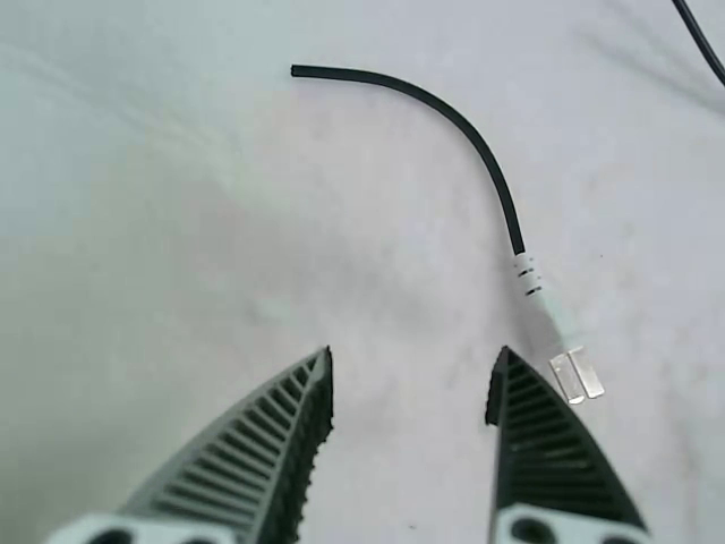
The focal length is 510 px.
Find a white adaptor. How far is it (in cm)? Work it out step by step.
Position in the image: (555, 334)
Edges: (521, 254), (580, 401)
Apparent size = sqrt((580 - 521)**2 + (401 - 254)**2) = 158 px
Actual size ~ 5.3 cm
Distance from the camera = focal length * actual size / apparent size = 510 * 5.3 / 158 = 17.1 cm
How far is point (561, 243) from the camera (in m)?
0.189
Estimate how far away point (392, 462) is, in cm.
17.6
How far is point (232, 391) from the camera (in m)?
0.180
